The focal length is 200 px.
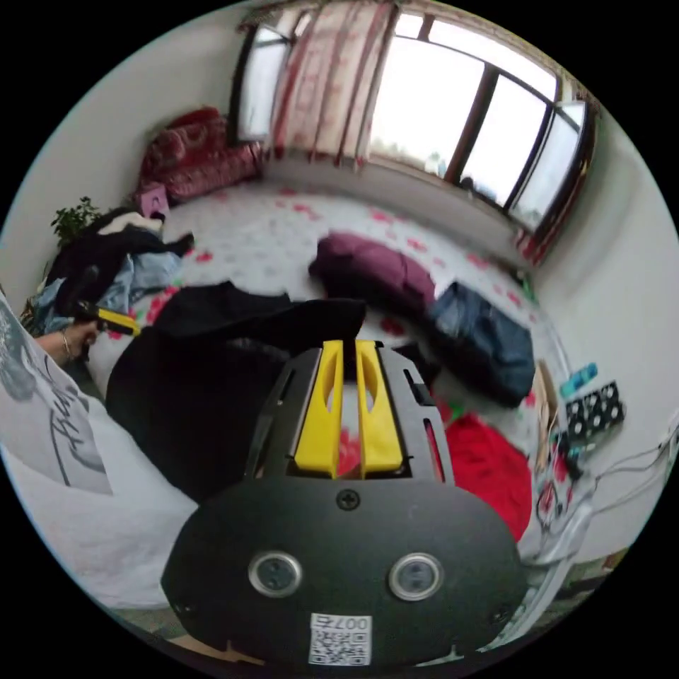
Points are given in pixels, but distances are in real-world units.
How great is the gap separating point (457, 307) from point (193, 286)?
3.170 ft

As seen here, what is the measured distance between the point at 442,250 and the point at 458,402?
1.297 meters

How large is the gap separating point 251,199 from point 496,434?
6.911ft

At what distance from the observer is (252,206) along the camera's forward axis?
48.10 inches

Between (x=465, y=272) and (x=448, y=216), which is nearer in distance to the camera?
(x=465, y=272)

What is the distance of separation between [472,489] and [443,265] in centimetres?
130.1

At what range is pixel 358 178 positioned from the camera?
61.24 inches

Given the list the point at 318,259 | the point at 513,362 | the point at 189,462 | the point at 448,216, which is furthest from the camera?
the point at 448,216

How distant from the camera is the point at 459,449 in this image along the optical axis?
16.61 inches

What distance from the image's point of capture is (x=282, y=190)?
1570 mm

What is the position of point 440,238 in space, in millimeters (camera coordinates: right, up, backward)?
(943, 1013, -1550)

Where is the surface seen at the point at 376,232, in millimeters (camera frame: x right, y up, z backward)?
(263, 801, -1244)

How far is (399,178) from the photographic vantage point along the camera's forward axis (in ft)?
4.741

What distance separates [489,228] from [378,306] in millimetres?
1962

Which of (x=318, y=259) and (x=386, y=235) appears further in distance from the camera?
(x=386, y=235)

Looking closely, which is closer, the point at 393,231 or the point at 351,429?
the point at 351,429

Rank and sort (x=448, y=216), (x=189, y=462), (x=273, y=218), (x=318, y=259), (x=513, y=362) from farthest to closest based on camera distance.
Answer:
(x=448, y=216) → (x=273, y=218) → (x=318, y=259) → (x=513, y=362) → (x=189, y=462)

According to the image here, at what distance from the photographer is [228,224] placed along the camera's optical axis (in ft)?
3.251

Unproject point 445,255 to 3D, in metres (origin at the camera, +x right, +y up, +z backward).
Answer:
(0.823, 0.702, -1.309)

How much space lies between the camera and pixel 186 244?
2.547 ft

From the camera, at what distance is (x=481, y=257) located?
5.269 feet

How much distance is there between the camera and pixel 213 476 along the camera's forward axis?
0.330 m

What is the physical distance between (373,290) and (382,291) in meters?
0.031
